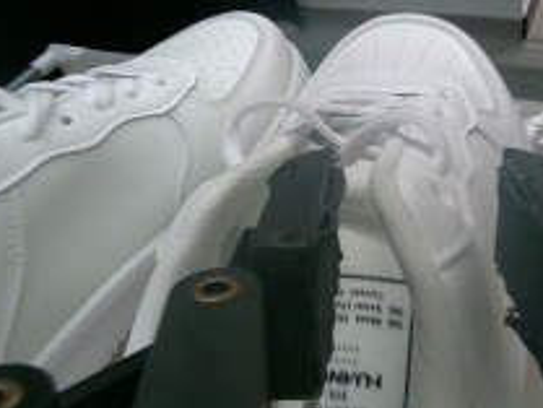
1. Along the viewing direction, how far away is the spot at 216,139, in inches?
9.2in
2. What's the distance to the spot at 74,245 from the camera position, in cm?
19.4cm
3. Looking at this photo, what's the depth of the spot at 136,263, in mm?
214mm
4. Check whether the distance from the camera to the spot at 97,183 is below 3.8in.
no
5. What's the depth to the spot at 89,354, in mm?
207mm
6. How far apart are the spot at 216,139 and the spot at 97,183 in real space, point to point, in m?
0.053m
